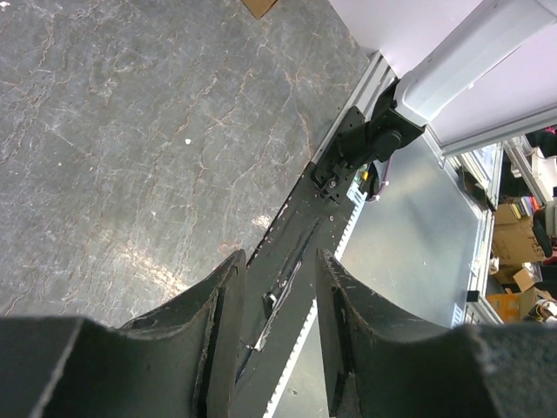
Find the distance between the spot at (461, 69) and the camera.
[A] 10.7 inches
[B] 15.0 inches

B

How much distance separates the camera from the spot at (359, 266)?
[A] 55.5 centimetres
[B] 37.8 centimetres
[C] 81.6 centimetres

A

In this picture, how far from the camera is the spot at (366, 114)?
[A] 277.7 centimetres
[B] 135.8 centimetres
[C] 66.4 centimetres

C

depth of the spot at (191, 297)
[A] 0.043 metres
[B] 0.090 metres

B

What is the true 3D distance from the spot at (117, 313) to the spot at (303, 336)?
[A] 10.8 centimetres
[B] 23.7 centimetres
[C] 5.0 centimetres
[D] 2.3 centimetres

B

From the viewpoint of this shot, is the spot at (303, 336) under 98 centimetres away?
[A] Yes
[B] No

A

